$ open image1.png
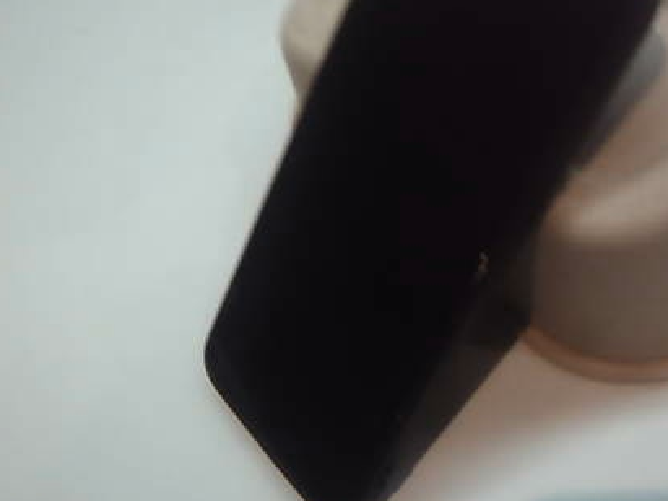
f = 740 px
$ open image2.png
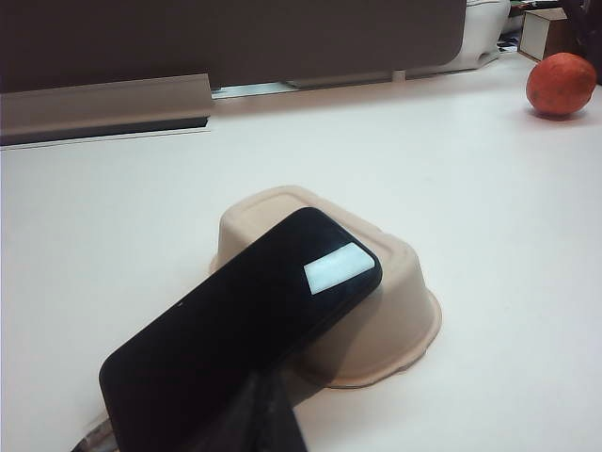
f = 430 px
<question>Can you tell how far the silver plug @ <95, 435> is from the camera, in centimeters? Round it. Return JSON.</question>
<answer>{"estimate_cm": 23}</answer>
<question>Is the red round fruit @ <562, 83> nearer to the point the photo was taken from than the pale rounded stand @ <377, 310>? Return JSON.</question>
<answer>{"estimate": false}</answer>
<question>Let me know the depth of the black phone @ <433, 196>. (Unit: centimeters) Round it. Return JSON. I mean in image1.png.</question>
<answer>{"estimate_cm": 18}</answer>
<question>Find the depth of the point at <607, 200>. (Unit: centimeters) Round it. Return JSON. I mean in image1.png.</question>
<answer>{"estimate_cm": 16}</answer>
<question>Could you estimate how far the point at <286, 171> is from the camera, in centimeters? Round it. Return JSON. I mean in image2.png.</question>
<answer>{"estimate_cm": 50}</answer>
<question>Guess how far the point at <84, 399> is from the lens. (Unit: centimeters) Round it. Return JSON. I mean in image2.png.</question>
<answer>{"estimate_cm": 26}</answer>
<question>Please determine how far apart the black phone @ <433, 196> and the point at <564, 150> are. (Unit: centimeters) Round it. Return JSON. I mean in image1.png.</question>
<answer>{"estimate_cm": 3}</answer>
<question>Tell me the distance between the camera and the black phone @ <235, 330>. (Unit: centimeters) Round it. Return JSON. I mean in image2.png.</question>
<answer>{"estimate_cm": 23}</answer>
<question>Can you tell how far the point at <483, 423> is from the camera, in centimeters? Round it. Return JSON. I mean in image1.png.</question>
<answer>{"estimate_cm": 21}</answer>
